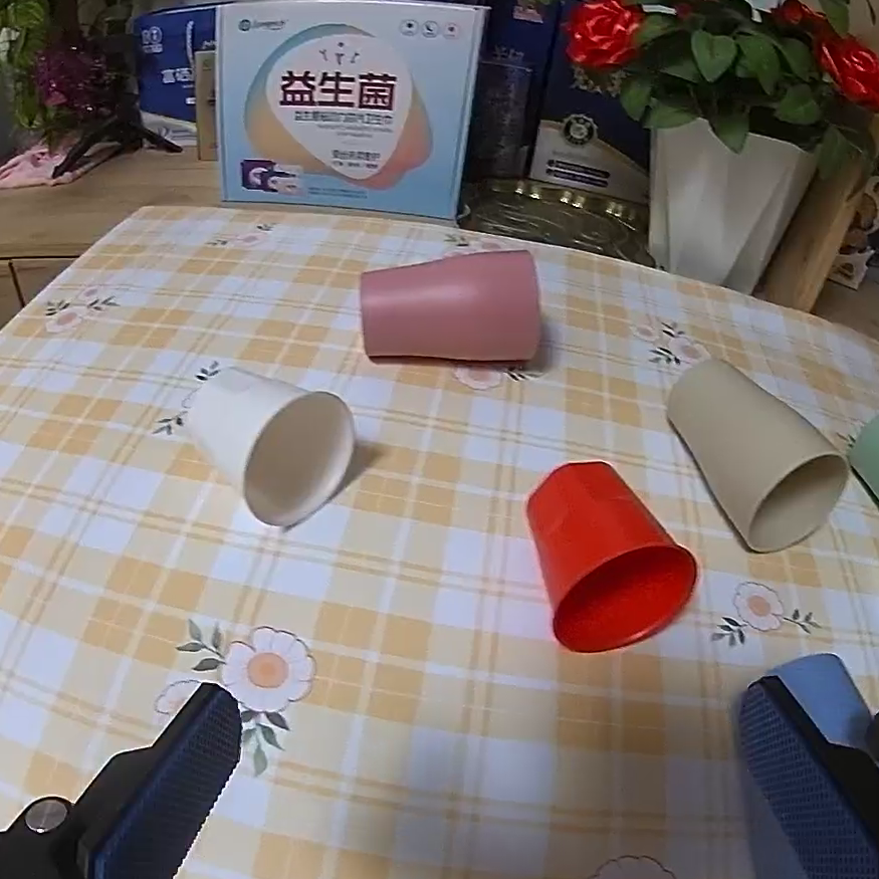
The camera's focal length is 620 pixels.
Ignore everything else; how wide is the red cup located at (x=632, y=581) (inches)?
2.1 inches
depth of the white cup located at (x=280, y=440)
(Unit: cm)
26.3 centimeters
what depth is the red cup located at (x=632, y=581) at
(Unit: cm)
28.1 centimeters
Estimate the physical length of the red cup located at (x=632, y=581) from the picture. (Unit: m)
0.084 meters
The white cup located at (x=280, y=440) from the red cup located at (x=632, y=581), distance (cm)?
17.2 centimeters
